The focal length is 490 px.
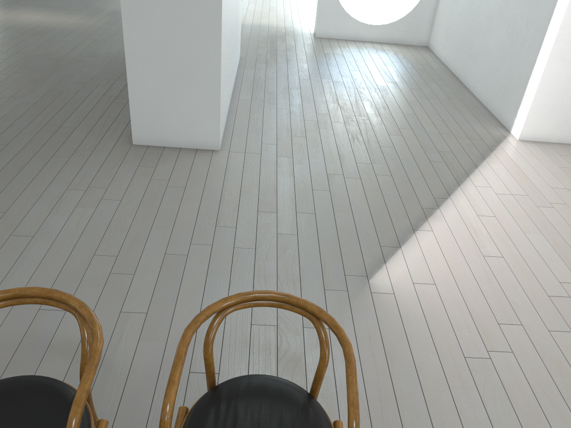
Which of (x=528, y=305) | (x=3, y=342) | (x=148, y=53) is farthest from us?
(x=148, y=53)

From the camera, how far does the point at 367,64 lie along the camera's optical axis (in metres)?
6.49

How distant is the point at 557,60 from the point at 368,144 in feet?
6.01

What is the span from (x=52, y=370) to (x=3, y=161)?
6.76 ft

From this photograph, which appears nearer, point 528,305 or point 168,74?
point 528,305

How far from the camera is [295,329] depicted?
247 centimetres

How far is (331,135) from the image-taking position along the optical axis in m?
4.50

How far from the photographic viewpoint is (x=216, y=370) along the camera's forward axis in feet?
7.28

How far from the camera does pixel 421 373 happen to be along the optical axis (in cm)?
231

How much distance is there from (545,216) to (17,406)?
3.48 meters

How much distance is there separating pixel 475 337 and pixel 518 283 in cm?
61

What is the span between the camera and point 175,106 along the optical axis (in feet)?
12.6

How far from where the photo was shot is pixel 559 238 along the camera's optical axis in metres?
3.38

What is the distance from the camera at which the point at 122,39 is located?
21.4ft

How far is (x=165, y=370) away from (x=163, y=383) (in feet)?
0.23

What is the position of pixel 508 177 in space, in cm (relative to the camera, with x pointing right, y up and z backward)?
(184, 18, -408)

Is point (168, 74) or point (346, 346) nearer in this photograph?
point (346, 346)

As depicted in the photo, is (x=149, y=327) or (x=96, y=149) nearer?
(x=149, y=327)

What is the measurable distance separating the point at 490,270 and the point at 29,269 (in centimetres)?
266

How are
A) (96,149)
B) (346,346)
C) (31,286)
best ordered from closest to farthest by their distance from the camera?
(346,346), (31,286), (96,149)

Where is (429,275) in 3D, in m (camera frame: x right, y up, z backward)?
(0.85, -0.45, -2.92)

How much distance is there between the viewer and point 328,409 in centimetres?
210

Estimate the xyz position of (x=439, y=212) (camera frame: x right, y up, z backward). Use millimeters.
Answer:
(1096, -96, -3525)
